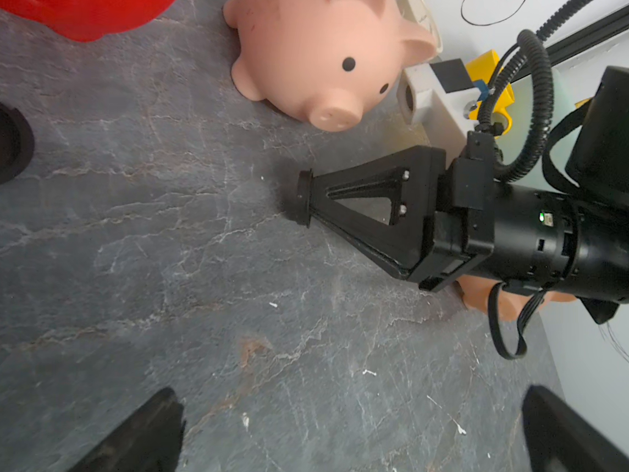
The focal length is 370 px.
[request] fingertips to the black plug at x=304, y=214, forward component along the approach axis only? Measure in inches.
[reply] 5.6 inches
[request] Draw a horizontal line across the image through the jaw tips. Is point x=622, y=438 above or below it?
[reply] below
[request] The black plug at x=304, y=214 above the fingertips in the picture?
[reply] yes
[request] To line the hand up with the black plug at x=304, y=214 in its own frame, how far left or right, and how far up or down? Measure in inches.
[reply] left 1.2 inches; down 1.5 inches
